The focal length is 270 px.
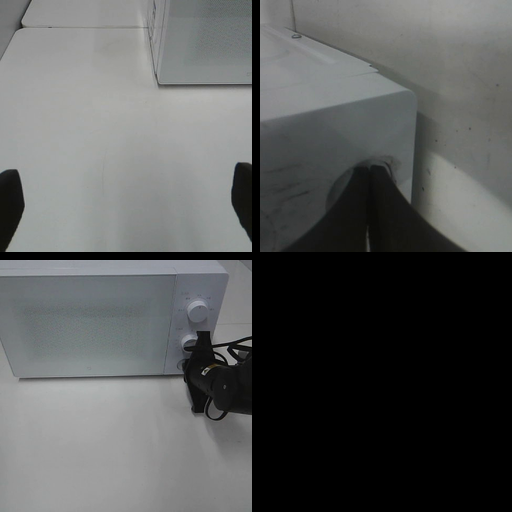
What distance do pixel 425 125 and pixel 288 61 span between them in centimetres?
8.7

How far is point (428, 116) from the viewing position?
14.6 centimetres

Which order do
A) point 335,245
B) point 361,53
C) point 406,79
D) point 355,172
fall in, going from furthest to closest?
point 361,53, point 406,79, point 355,172, point 335,245

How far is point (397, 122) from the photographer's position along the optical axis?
0.393 feet

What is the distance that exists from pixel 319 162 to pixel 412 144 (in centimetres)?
4.6

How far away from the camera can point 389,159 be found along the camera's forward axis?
12.5 centimetres

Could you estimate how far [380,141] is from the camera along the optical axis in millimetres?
118

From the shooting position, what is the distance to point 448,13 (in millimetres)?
120

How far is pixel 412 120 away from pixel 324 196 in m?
0.05

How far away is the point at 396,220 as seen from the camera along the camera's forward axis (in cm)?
7.8

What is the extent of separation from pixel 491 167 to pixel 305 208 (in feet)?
0.26

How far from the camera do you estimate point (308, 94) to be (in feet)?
0.35

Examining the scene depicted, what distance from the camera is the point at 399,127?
0.398ft

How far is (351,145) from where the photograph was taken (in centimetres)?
11.0

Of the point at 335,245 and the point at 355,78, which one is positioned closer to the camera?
the point at 335,245

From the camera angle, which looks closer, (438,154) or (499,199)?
(499,199)

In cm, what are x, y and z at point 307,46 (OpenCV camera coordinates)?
(-5.9, -5.9, 19.9)

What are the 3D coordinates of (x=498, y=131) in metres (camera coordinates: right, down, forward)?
(0.044, 0.002, 0.112)

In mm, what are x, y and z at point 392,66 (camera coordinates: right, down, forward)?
(4, -36, 163)

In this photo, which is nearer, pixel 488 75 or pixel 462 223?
pixel 488 75

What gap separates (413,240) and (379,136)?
0.06 meters

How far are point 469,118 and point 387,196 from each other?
5.5 cm

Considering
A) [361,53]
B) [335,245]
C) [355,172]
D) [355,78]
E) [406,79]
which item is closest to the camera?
[335,245]
